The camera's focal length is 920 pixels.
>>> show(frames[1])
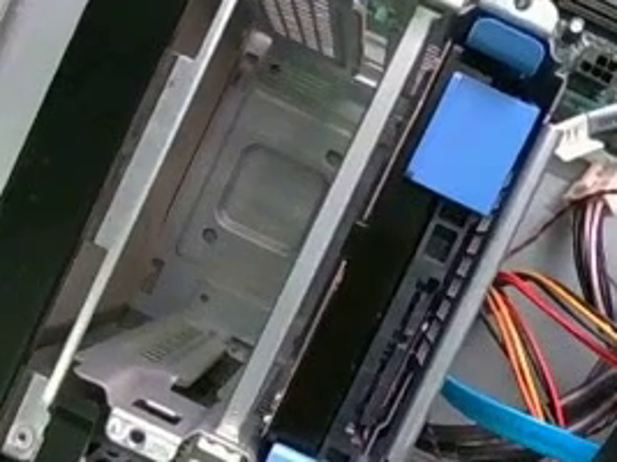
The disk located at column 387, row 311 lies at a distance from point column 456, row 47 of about 62 mm.
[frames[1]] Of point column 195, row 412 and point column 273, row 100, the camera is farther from point column 273, row 100.
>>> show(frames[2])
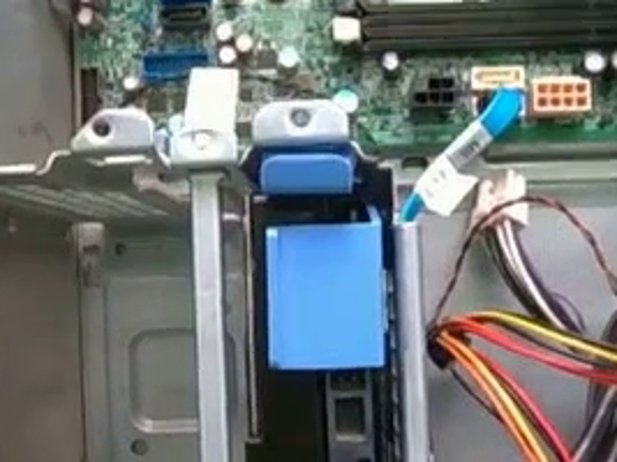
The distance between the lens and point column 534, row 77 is 308 mm.
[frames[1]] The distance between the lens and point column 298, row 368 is 212 mm.
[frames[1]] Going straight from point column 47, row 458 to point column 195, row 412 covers 49 mm.
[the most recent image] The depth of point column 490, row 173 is 316 mm.
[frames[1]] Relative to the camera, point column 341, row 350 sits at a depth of 211 mm.
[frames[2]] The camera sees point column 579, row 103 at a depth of 306 mm.
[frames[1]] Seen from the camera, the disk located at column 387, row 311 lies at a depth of 210 mm.
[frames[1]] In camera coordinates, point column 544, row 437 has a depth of 244 mm.
